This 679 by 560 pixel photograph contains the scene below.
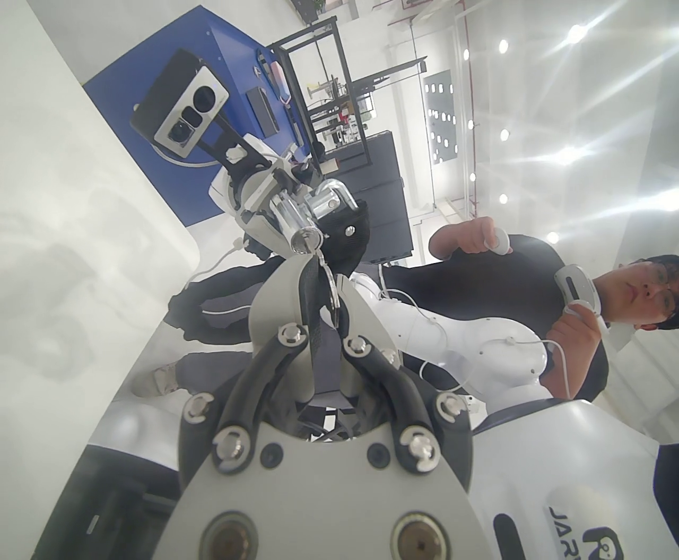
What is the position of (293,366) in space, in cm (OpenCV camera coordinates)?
(-1.2, 2.9, 8.6)

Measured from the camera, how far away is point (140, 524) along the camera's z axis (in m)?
0.594

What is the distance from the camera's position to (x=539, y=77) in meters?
4.061

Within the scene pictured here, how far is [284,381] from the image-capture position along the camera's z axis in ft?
0.273

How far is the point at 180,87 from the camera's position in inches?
6.43

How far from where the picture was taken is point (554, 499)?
21.7cm

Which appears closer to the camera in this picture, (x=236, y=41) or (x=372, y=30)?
(x=236, y=41)

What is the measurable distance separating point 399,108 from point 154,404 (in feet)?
21.899

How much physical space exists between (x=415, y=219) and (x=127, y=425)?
6.871m

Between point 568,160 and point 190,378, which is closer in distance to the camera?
point 190,378

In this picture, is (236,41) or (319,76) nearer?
(236,41)

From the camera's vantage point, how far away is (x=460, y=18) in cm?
516.7

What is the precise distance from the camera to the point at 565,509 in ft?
0.676

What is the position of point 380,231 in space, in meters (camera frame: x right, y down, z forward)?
(0.980, -0.945, 4.949)

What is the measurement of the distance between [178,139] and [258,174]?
2.89 inches

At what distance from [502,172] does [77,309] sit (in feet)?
22.902

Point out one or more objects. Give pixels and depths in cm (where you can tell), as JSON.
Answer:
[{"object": "small silver key", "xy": [329, 274]}, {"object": "chrome padlock", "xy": [314, 209], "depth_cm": 16.5}]

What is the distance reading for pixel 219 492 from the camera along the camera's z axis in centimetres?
5.0
